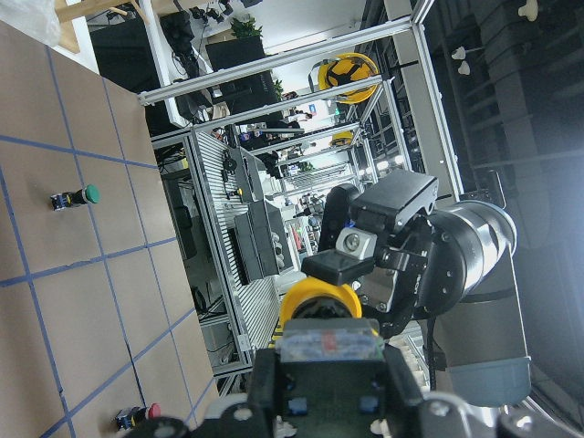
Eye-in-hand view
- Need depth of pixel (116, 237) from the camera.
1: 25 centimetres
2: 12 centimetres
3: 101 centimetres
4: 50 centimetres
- 3
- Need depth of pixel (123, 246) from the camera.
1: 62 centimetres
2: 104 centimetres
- 2
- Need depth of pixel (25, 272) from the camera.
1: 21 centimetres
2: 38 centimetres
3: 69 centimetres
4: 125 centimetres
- 3
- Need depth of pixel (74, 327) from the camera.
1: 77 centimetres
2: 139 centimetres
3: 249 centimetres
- 1
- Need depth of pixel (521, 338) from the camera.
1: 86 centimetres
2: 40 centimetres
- 2
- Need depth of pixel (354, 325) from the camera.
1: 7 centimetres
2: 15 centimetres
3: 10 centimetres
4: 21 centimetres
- 2
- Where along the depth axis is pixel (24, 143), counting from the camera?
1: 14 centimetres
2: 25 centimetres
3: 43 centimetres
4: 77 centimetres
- 4
